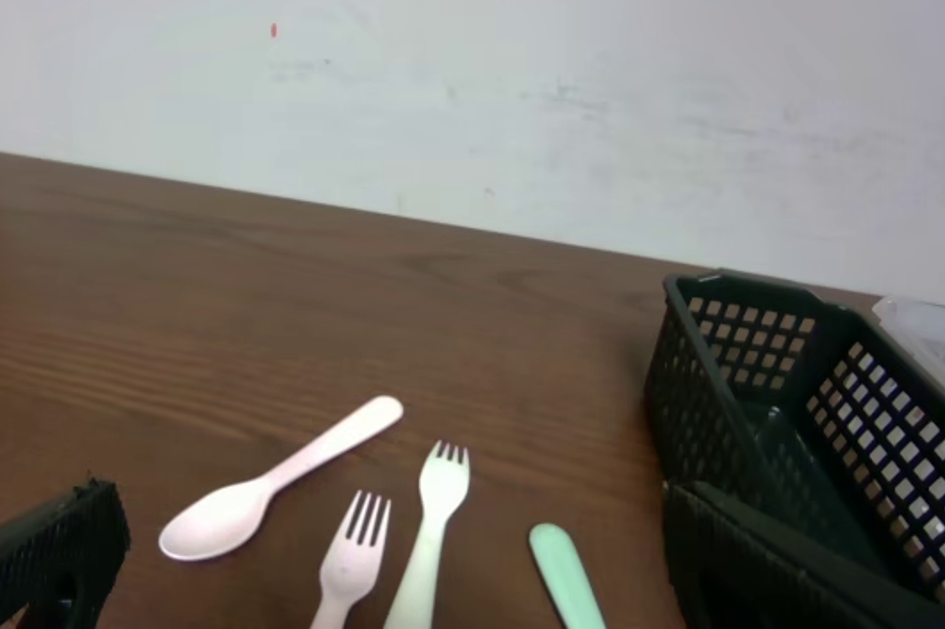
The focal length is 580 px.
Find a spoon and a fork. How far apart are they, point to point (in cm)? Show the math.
Spoon: at (214, 524), depth: about 27.4 cm
Fork: at (350, 569), depth: about 26.6 cm
Gap in the image plane: about 6.7 cm
Depth gap = 27.4 - 26.6 = 0.8 cm
Total distance = sqrt(gap in the image plane^2 + depth gap^2) = sqrt(6.7^2 + 0.8^2) = 6.7 cm
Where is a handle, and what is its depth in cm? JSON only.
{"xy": [380, 412], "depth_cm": 35.4}
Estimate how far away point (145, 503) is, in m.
0.28
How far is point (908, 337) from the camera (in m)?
0.34
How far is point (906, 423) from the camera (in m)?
0.30
